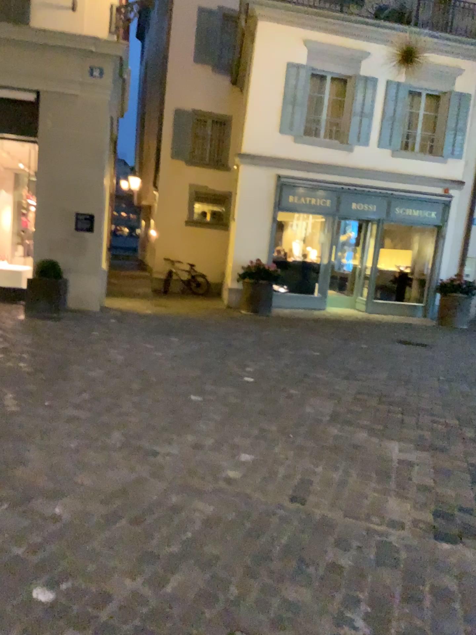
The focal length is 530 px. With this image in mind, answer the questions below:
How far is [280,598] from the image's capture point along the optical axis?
1941 millimetres

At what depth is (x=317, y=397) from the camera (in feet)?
15.0

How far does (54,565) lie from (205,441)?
1.51m

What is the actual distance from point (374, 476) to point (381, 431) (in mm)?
819

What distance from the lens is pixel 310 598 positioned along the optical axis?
1956 mm

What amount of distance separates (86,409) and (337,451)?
1769 mm

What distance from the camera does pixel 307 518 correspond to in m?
2.55

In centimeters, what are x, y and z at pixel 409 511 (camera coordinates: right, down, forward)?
(89, 103, 272)

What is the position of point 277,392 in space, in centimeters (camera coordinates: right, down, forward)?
(35, 71, 459)

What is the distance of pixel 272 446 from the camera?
3418 millimetres

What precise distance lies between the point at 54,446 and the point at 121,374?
64.2 inches

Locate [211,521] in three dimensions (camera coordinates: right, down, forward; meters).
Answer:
(-0.12, 0.97, 2.43)

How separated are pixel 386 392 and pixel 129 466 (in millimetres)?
2841

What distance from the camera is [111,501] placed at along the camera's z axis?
250cm

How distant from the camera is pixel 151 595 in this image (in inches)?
73.6

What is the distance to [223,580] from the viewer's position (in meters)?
2.01

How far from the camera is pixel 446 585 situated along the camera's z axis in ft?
6.95
